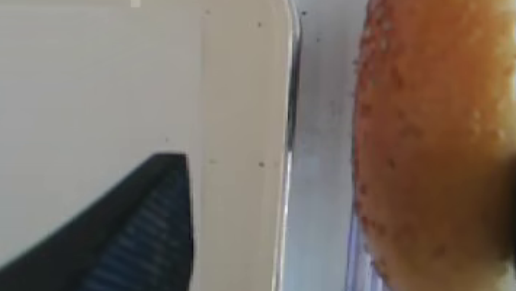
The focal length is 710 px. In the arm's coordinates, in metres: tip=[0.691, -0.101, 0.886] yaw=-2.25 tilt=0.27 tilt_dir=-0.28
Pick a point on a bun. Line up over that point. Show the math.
Bun: at (457, 70)
Going straight down, the gripper lands at: (354, 197)
Error right in the image ≈ 0.017 m
Error up in the image ≈ 0.024 m
Image right, in the arm's axes = (cos(yaw), sin(yaw)) = (cos(-2.25), sin(-2.25)) = (-0.628, -0.778)
Image up, in the arm's axes = (-sin(yaw), cos(yaw)) = (0.778, -0.628)
Move = error right * image right + error up * image up = 0.017 * (-0.628, -0.778) + 0.024 * (0.778, -0.628) = (0.008, -0.028) m
Target = tip + move = (0.691, -0.101) + (0.008, -0.028) = (0.699, -0.129) m
Distance to move = sqrt(0.008^2 + (-0.028)^2) = 0.029 m
Lined up before moving (within 0.02 m)? 0.029 >= 0.02, so no
